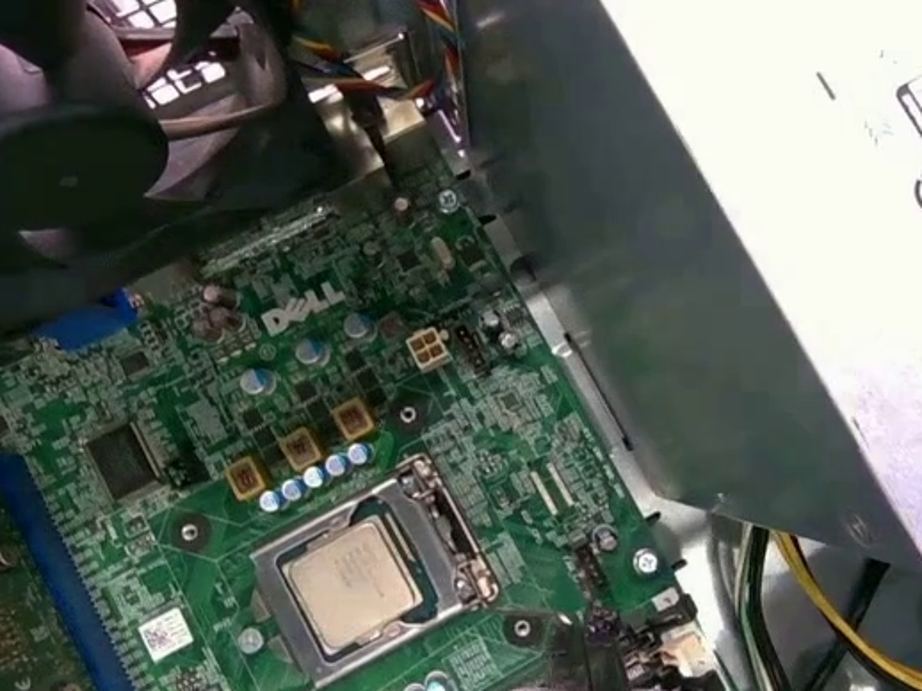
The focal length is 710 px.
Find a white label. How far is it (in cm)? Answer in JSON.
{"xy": [168, 634], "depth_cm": 21.0}
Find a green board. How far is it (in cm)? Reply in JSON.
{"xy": [162, 554], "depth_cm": 21.3}
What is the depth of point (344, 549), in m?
0.21
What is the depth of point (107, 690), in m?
0.20
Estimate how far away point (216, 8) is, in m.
0.12
